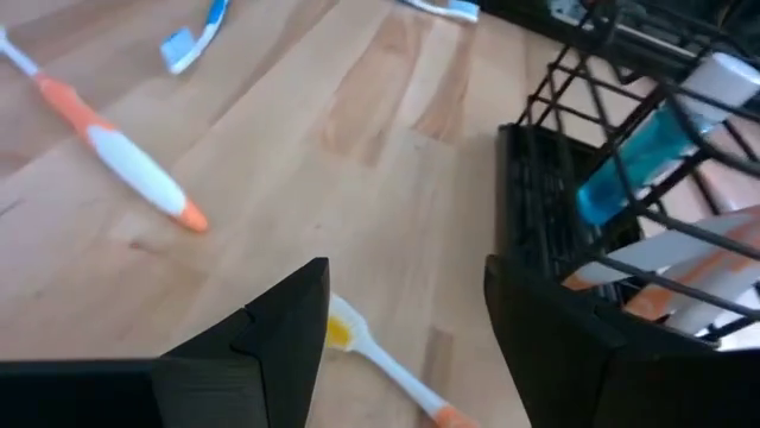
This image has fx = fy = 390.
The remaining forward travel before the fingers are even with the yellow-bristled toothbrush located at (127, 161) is 6.1 centimetres.
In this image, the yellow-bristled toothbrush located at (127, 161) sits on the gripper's left.
